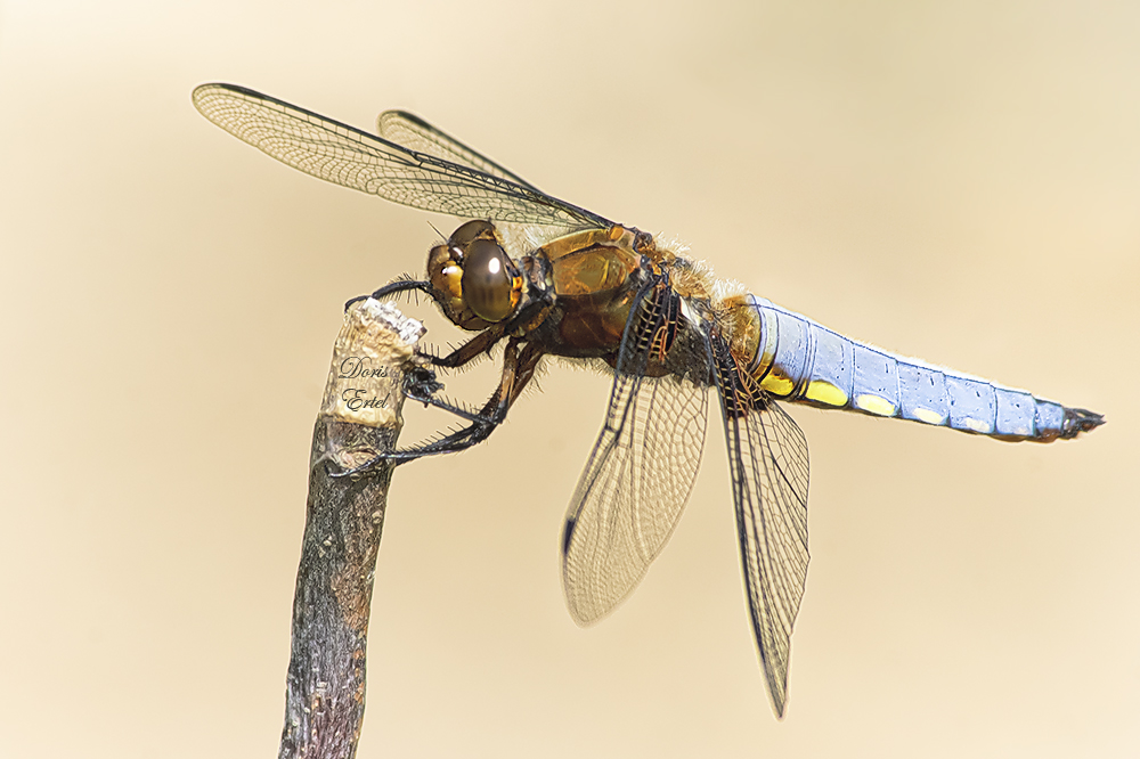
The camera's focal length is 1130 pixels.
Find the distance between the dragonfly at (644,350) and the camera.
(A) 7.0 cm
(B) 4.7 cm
A
